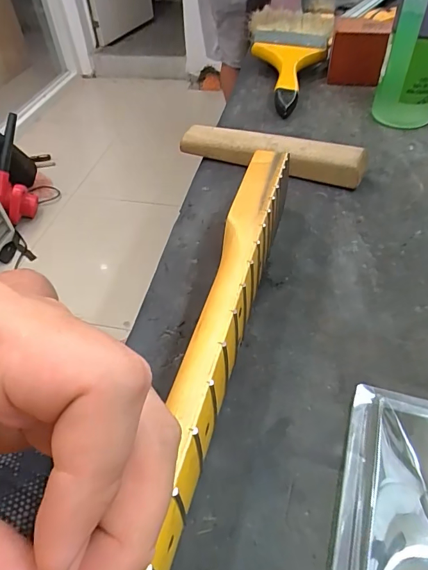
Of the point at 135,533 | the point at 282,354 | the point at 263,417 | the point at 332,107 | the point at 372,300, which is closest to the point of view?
the point at 135,533

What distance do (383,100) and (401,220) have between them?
175 millimetres

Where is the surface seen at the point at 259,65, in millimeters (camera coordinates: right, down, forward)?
(62, -299, 557)

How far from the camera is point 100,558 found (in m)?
0.107

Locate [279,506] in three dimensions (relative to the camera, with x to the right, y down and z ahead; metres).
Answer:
(0.032, 0.108, 0.198)

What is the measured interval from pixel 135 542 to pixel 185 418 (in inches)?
2.48

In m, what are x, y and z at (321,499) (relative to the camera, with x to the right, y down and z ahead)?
(0.053, 0.104, 0.199)

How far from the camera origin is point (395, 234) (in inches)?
12.84

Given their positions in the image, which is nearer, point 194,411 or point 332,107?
point 194,411

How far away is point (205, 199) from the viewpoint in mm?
374

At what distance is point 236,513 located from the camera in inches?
7.76

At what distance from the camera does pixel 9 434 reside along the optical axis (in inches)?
6.08

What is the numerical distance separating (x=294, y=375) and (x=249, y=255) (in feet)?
0.255

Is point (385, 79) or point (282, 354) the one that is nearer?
point (282, 354)

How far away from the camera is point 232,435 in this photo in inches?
8.77

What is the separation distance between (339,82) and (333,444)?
0.465 m

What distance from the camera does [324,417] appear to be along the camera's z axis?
22.7 cm

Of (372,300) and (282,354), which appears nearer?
(282,354)

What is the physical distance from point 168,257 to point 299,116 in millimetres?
265

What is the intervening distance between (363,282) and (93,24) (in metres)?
2.647

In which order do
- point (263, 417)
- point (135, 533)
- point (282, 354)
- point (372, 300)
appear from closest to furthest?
point (135, 533), point (263, 417), point (282, 354), point (372, 300)

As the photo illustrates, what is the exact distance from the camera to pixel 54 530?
9.7cm

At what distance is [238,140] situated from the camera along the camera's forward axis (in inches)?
15.46
